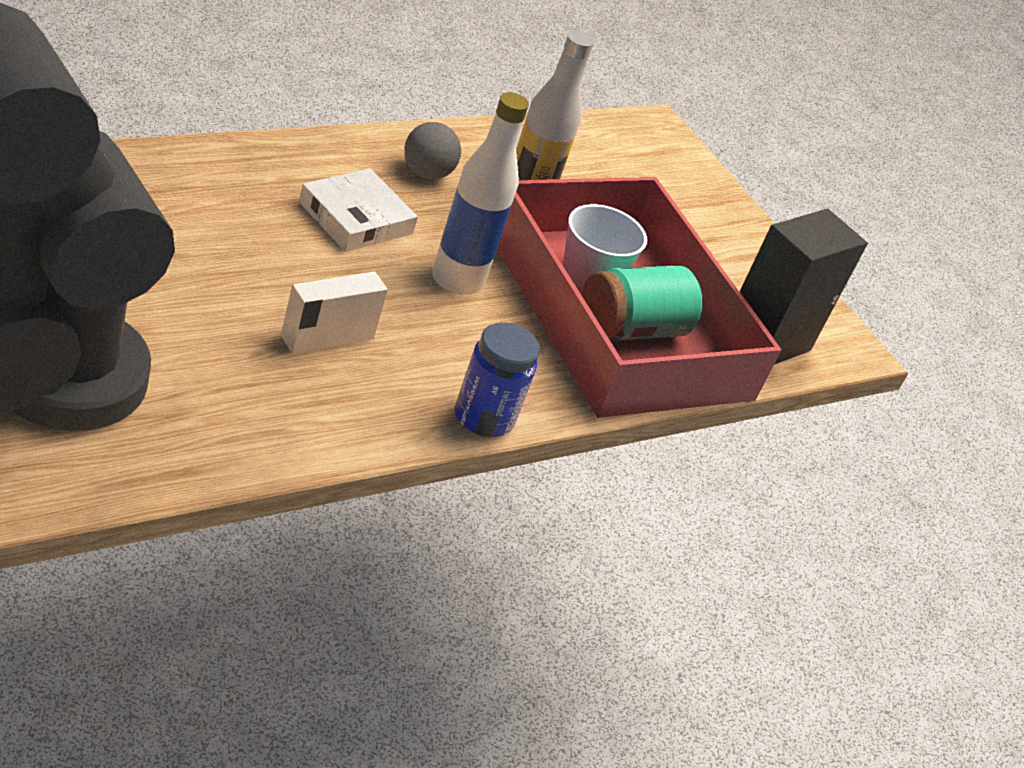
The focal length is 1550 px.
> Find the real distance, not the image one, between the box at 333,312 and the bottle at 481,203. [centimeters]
20
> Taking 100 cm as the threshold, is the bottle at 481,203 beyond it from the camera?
Yes
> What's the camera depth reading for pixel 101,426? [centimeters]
139
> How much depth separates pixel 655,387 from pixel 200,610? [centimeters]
56
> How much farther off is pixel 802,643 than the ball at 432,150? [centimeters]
65
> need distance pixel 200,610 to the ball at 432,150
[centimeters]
78
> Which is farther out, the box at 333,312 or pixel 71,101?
box at 333,312
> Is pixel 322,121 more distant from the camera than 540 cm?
No
